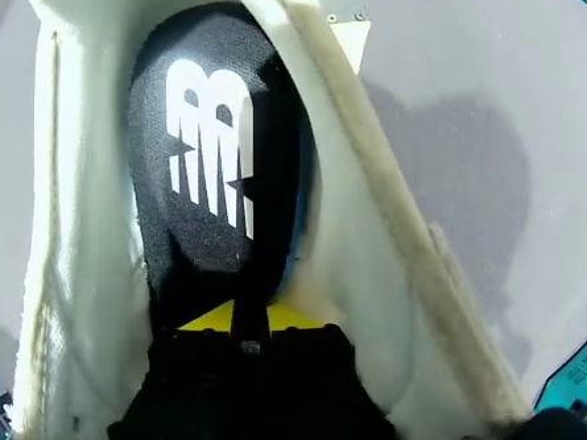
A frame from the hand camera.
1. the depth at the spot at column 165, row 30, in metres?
About 0.077 m
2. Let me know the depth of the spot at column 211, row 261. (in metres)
About 0.100 m
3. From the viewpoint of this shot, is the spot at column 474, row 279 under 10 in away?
Yes
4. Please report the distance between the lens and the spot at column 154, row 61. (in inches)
About 3.1 in
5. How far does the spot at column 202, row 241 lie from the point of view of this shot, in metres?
About 0.098 m
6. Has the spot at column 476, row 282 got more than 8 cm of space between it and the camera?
Yes
